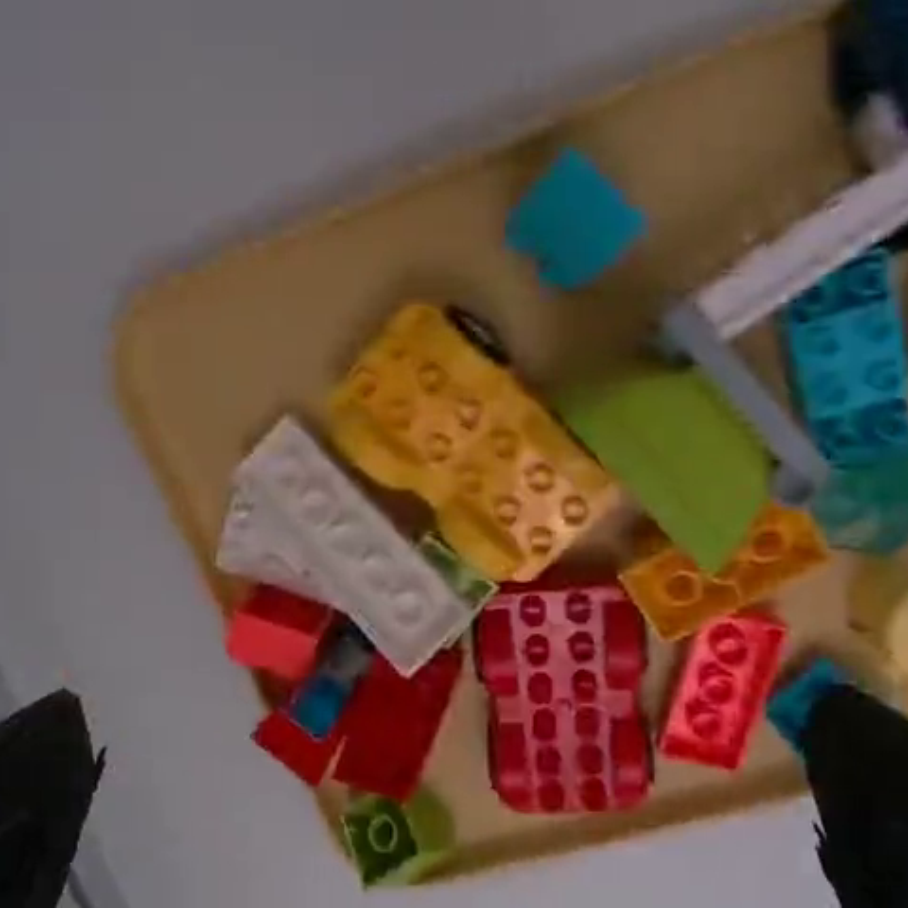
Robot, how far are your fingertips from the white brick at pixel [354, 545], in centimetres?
The fingertips are 16.7 cm from the white brick at pixel [354, 545].

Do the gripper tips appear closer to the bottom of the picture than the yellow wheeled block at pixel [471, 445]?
Yes.

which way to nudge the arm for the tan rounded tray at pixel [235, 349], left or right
From what I can see, left.

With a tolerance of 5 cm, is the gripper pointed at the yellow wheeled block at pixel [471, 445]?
yes

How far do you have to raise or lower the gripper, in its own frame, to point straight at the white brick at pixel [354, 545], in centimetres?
The TCP, moving up or down in the tool frame to center on the white brick at pixel [354, 545], needs to go 6.8 cm down.

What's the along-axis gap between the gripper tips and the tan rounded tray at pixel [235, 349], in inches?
The tan rounded tray at pixel [235, 349]: 7.5 in.

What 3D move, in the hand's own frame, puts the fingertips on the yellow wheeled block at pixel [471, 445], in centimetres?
Measured from the fingertips in the end effector's frame, the yellow wheeled block at pixel [471, 445] lies 0.7 cm to the right, 3.2 cm down and 15.4 cm forward.

